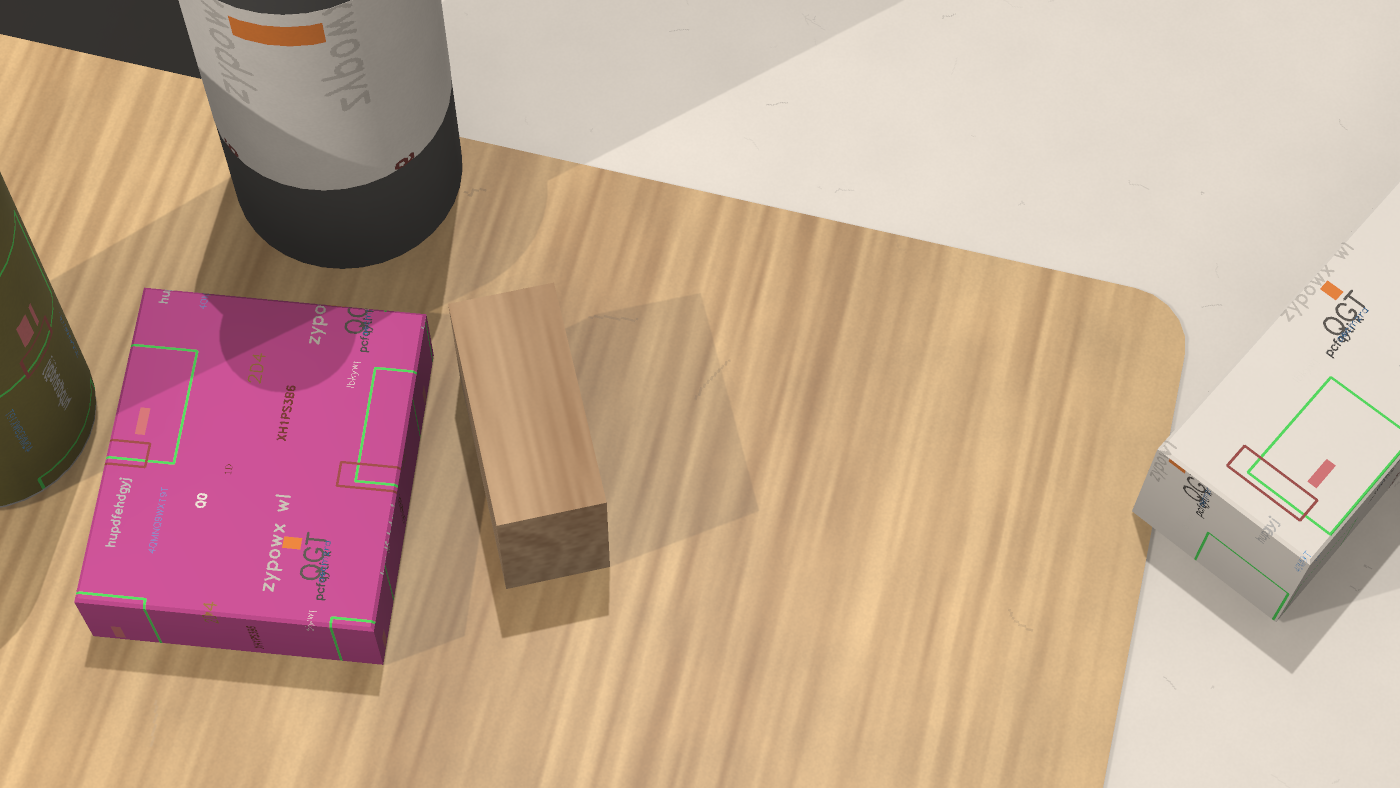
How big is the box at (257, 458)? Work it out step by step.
Real span ≈ 8.7 cm
Endpoints: (226, 648), (283, 301)
Apparent span = √((283 - 226)² + (648 - 301)²) = 352 px
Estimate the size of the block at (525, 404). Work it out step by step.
Real span ≈ 7.0 cm
Endpoints: (501, 293), (563, 576)
Apparent span = √((563 - 501)² + (576 - 293)²) = 290 px
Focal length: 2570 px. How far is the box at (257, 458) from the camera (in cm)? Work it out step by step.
Depth = focal length × real span / apparent span = 2570 × 8.7 / 352 = 63.5 cm
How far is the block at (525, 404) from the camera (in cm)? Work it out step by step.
Depth = focal length × real span / apparent span = 2570 × 7.0 / 290 = 62.0 cm
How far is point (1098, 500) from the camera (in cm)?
63.8
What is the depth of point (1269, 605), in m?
0.62
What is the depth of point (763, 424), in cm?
64.6
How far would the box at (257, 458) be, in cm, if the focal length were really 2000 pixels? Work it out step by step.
Depth = focal length × real span / apparent span = 2000 × 8.7 / 352 = 49.4 cm
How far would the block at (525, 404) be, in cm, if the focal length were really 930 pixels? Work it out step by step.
Depth = focal length × real span / apparent span = 930 × 7.0 / 290 = 22.4 cm
